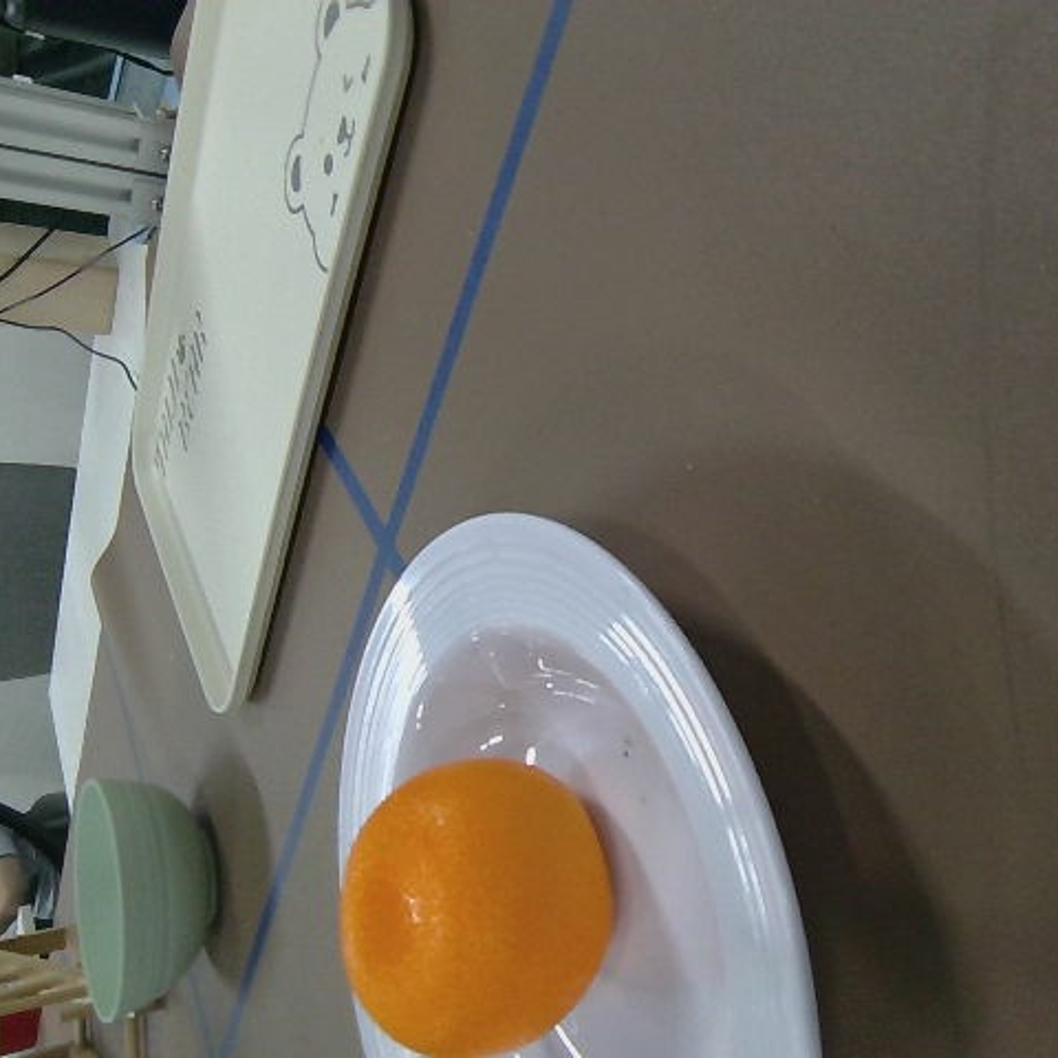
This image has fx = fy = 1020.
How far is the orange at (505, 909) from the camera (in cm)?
26.9
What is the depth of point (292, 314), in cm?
48.4
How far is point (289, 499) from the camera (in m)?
0.469
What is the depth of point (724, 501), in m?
0.256
